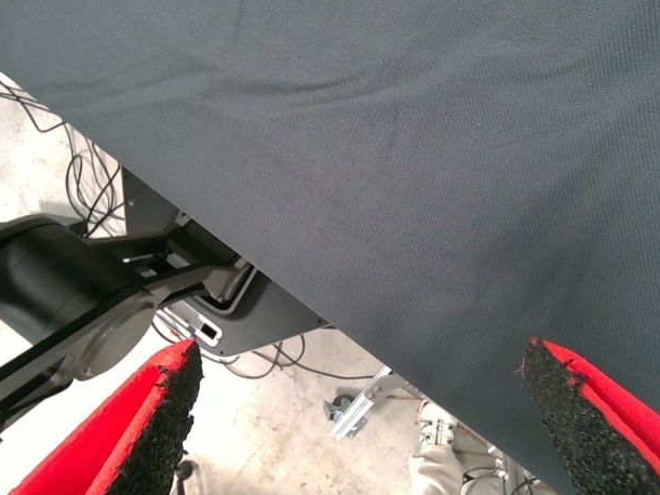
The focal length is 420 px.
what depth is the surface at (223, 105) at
18.3 centimetres.
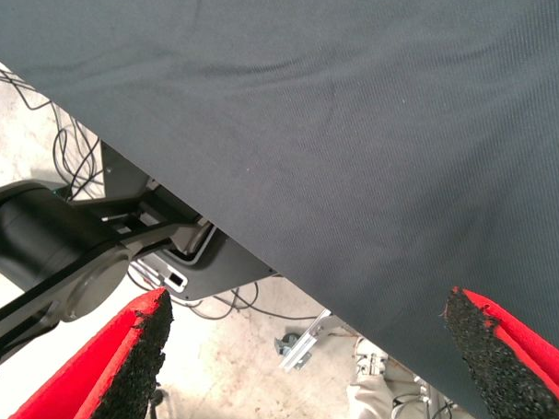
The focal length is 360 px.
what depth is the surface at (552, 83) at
13.8 centimetres.
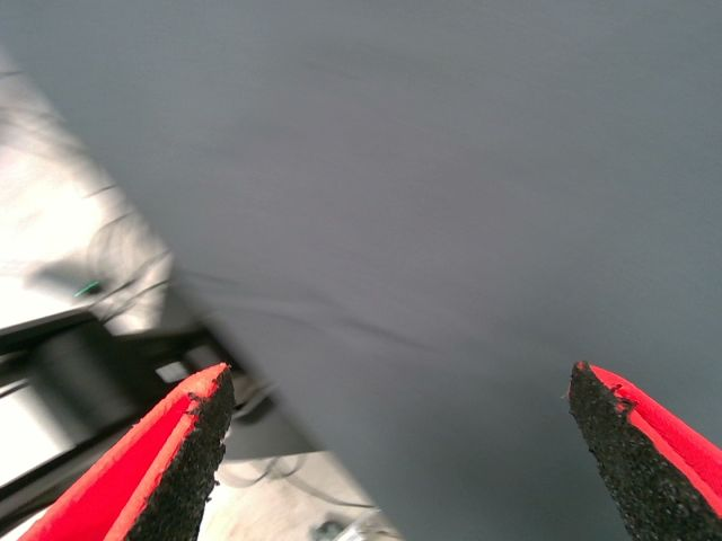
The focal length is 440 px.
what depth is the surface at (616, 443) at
7.9 centimetres.
